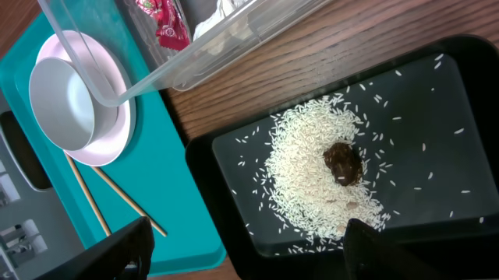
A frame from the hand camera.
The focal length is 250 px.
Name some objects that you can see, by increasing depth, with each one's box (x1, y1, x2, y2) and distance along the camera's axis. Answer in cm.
black baking tray: [186, 36, 499, 279], 20.8 cm
red candy wrapper: [136, 0, 190, 51], 24.3 cm
white rice pile: [265, 96, 388, 240], 27.1 cm
clear plastic container: [38, 0, 331, 107], 29.4 cm
teal tray: [0, 9, 226, 275], 35.3 cm
pink plate: [37, 30, 136, 166], 37.0 cm
white bowl: [29, 58, 118, 151], 37.3 cm
wooden chopstick: [64, 152, 111, 236], 41.9 cm

